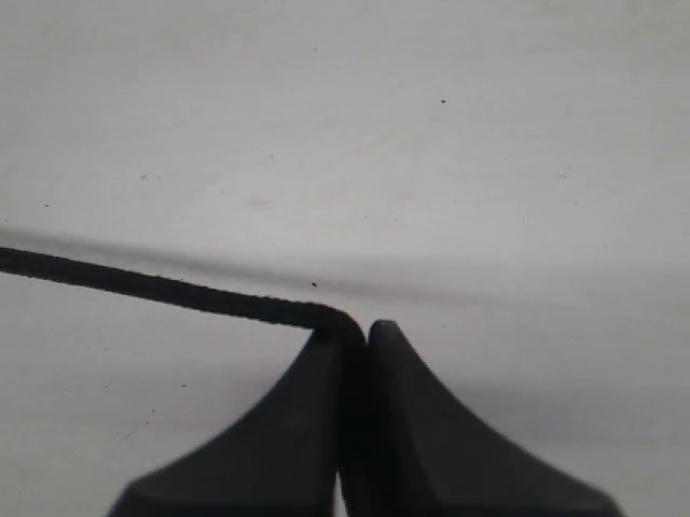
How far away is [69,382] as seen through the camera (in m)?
0.27

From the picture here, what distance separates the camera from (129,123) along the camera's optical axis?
0.28 metres

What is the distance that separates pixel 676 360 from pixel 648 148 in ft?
0.34

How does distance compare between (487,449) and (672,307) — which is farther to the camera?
(672,307)

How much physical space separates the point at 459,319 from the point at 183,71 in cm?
19.1

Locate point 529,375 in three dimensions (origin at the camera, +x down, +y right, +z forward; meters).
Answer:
(0.068, 0.091, 0.263)

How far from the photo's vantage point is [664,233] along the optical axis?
0.26m

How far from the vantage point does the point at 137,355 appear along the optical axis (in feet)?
0.89

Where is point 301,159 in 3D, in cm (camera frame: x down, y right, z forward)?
(-4.0, -2.2, 27.3)

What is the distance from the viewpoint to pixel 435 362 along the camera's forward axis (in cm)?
26.5

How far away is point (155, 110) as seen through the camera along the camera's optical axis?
0.28 metres

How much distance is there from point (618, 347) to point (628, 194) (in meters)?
0.07

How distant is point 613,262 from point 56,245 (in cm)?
28.0

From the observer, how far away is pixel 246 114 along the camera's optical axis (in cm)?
27.6

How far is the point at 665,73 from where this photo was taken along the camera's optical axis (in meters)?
0.27

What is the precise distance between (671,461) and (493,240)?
0.14 m

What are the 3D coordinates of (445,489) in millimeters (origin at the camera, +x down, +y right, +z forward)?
(27, 11, 56)

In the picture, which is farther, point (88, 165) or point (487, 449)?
point (88, 165)

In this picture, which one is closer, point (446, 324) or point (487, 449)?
point (487, 449)

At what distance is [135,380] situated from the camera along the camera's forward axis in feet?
0.88

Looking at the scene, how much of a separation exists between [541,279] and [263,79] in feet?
0.57
